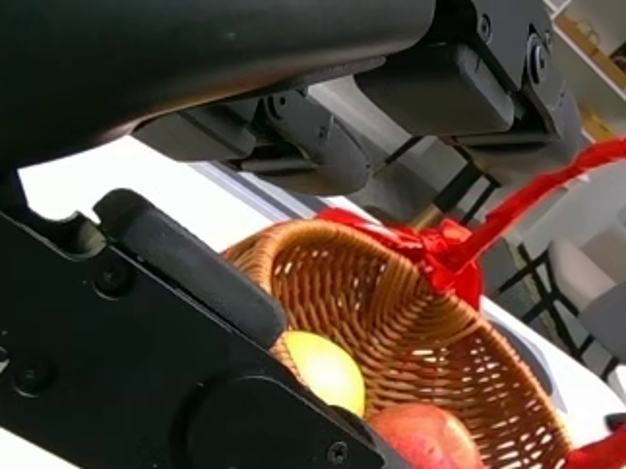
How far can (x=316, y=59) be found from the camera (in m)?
0.082

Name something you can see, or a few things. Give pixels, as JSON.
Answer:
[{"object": "apple", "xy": [433, 454]}]

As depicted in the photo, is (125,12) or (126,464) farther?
(126,464)

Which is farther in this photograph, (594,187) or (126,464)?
(594,187)

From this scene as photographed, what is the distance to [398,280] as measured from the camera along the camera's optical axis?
363mm

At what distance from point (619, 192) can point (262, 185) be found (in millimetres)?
3494

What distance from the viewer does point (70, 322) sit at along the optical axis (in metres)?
0.087

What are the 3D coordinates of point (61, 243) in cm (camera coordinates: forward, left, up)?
(8.8, 2.7, -0.1)

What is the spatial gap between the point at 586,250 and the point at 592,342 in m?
0.412

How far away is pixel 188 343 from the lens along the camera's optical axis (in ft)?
0.310

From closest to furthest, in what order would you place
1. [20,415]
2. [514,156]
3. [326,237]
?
[20,415]
[514,156]
[326,237]

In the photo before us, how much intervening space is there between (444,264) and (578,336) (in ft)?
10.602

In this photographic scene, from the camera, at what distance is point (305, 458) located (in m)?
0.102

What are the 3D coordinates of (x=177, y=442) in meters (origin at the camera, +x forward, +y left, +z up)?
(0.095, 0.016, -0.025)

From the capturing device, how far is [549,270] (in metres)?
3.007

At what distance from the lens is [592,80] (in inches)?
150.71

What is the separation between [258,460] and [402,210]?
325.4 centimetres

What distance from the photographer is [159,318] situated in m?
0.092
